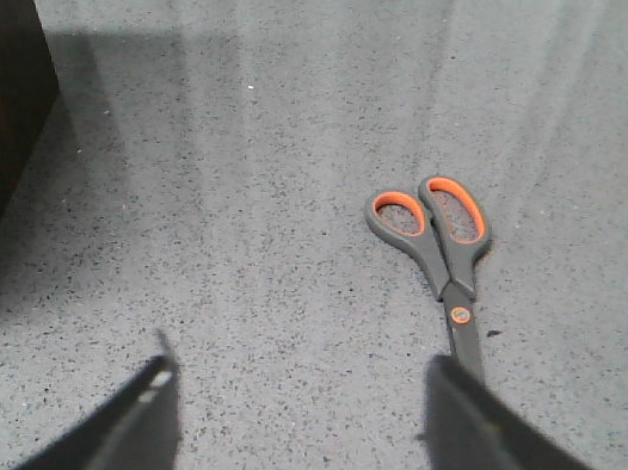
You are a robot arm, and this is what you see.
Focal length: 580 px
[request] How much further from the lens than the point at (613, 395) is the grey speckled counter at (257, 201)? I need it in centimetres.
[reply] 9.5 centimetres
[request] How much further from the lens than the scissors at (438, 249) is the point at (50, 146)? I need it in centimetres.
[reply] 7.2 centimetres
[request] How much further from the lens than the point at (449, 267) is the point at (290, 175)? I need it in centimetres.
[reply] 6.7 centimetres
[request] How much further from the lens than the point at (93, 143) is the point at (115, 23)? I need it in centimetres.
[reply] 13.2 centimetres
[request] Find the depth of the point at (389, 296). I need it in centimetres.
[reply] 34.9 centimetres
